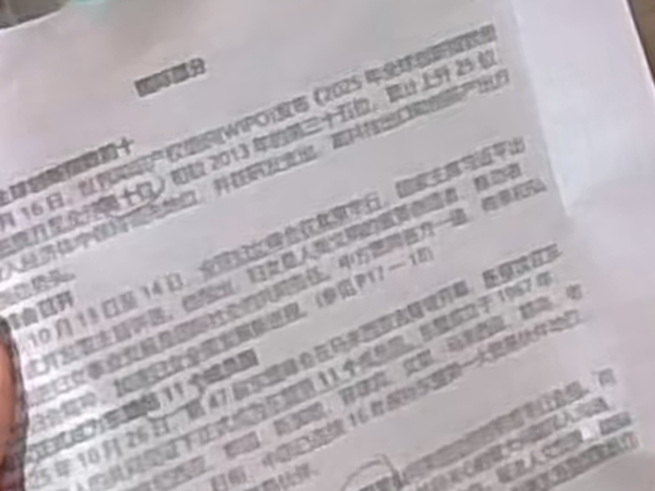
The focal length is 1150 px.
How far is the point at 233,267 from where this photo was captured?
0.917 feet

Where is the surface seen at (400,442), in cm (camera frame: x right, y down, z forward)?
(1.8, 4.7, 28.5)

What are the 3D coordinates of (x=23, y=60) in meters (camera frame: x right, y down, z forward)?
(-0.068, -0.042, 0.255)

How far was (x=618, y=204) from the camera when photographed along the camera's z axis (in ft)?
0.952

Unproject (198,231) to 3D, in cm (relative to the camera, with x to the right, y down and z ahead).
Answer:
(-3.1, -0.4, 27.7)

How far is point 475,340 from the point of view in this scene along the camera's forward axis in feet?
0.961

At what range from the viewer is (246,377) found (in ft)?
0.904

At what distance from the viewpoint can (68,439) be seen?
0.873 feet

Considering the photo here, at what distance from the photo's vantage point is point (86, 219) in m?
0.270

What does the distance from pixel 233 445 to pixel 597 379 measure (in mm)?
95

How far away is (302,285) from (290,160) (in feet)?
0.100

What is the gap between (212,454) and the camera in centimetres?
27.2

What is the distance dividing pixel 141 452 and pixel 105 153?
0.227ft

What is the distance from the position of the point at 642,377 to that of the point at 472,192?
0.214 ft

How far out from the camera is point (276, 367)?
10.94 inches

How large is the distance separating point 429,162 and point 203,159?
56 mm

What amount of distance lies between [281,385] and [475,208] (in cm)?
6.5

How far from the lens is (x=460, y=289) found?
292 mm
